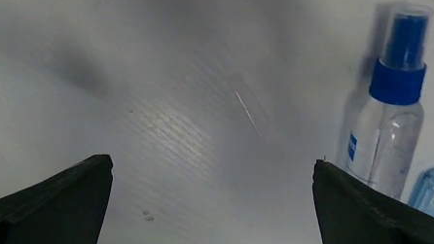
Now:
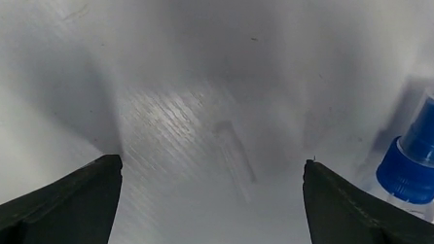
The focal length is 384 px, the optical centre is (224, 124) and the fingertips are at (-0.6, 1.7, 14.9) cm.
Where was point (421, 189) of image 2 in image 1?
[407, 91]
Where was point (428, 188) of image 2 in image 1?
[413, 89]
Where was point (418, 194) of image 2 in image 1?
[406, 96]
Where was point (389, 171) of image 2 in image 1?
[379, 85]
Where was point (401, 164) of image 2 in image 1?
[387, 76]
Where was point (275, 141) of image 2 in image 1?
[279, 83]
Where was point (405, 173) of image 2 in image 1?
[391, 82]
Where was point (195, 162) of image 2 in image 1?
[216, 114]
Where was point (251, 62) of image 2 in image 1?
[246, 18]
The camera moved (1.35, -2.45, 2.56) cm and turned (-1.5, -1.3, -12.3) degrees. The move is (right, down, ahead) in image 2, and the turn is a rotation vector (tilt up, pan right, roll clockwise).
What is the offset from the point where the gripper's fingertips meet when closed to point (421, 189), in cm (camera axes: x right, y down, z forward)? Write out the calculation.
Match in image 1: (407, 91)
Lens distortion: small
Without the rotation = (407, 91) rotated by (1.5, 1.3, 12.3) degrees = (422, 122)
Parallax in y = 122 - 189 = -67 px
Pixels from centre = 122 - 124 = -2 px
Depth = (focal length × move down - pixels from centre × move ahead) / parallax = (384 × (-2.45) - (-2) × 2.56) / (-67) = (-940.8 - (-5.12)) / (-67) = -935.68 / (-67) = 14.0 cm
Right of the camera = (x - centre x) × depth / focal length = (421 - 224) × 14.0 / 384 = 7.2 cm
Down from the camera = (y - centre y) × depth / focal length = (189 - 124) × 14.0 / 384 = 2.4 cm
Offset = (right, down, depth) - fingertips = (7.2, 2.4, 14.0) - (-0.6, 1.7, 14.9) = (7.8, 0.7, -0.9) cm
Would closing now pinch that exact spot? no
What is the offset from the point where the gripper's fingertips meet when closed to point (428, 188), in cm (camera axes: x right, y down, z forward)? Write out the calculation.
Match in image 1: (413, 89)
Lens distortion: small
Without the rotation = (413, 89) rotated by (1.5, 1.3, 12.3) degrees = (428, 121)
Parallax in y = 121 - 188 = -67 px
Pixels from centre = 121 - 124 = -3 px
Depth = (focal length × move down - pixels from centre × move ahead) / parallax = (384 × (-2.45) - (-3) × 2.56) / (-67) = (-940.8 - (-7.68)) / (-67) = -933.12 / (-67) = 13.9 cm
Right of the camera = (x - centre x) × depth / focal length = (428 - 224) × 13.9 / 384 = 7.4 cm
Down from the camera = (y - centre y) × depth / focal length = (188 - 124) × 13.9 / 384 = 2.3 cm
Offset = (right, down, depth) - fingertips = (7.4, 2.3, 13.9) - (-0.6, 1.7, 14.9) = (8.0, 0.6, -1.0) cm
Would closing now pinch that exact spot? no
